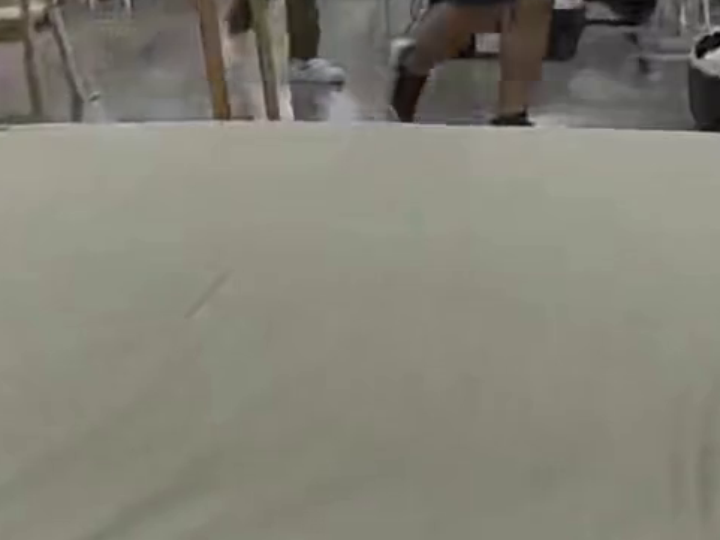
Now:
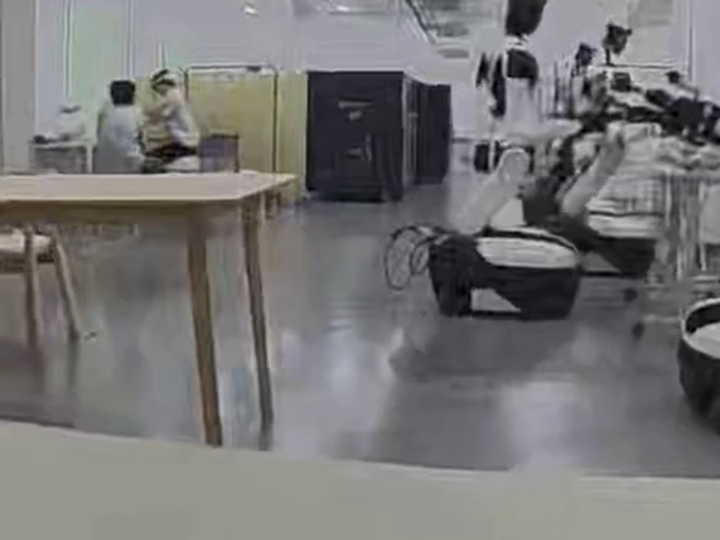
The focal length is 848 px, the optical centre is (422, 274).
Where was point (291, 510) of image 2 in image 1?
[318, 167]
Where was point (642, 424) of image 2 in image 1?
hidden
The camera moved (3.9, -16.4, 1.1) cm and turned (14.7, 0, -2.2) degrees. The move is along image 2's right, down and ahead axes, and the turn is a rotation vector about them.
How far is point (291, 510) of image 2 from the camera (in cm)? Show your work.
Match in image 1: (318, 167)
Lens distortion: too large to triangulate
Depth ~ 98.0 cm
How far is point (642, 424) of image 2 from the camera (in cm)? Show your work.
Match in image 1: hidden, so can't triangulate
Depth ~ 257.6 cm
